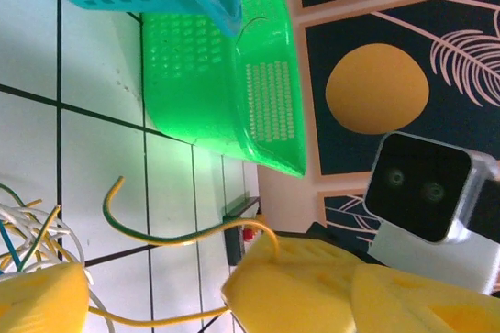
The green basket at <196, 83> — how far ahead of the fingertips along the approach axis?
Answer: 20.2 cm.
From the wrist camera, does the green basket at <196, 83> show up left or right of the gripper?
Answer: Left.
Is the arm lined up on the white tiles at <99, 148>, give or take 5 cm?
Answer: No.
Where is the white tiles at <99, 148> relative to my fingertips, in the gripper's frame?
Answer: Left: 8.2 cm, then down: 4.1 cm, then forward: 16.1 cm.
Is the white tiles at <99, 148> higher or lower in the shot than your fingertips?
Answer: Higher.
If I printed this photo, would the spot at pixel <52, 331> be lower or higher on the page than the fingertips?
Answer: Lower.
